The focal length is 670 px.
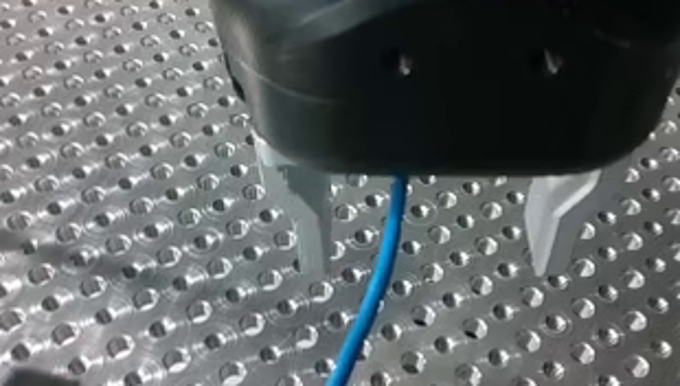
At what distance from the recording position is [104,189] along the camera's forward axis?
0.281m

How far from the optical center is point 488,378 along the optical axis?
0.762 feet

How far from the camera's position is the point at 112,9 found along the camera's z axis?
362 millimetres

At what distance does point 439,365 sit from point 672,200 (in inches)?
5.57

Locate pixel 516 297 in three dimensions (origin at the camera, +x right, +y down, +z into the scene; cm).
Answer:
(6.9, 4.1, 25.5)

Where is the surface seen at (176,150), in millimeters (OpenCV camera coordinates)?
(-71, -19, 297)

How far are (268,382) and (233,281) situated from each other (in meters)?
0.044

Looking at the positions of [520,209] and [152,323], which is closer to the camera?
[152,323]

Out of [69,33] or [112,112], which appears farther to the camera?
[69,33]

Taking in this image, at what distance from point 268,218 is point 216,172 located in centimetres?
3.3

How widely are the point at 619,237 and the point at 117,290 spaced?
20.4 centimetres

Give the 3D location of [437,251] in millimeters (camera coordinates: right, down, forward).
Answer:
(40, 24, 268)

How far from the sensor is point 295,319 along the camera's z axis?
0.801ft

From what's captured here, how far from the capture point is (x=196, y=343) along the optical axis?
236 mm

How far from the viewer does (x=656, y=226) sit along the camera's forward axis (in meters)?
0.284

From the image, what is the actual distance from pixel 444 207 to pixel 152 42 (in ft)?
0.574

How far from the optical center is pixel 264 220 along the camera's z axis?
27.6 centimetres

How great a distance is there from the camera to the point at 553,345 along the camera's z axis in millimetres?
242

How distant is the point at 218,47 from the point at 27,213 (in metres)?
0.127

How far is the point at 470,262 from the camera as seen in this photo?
0.265 metres

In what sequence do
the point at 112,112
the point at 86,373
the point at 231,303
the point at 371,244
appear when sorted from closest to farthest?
the point at 86,373 < the point at 231,303 < the point at 371,244 < the point at 112,112

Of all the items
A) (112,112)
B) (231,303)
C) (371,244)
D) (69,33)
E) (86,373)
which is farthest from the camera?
(69,33)
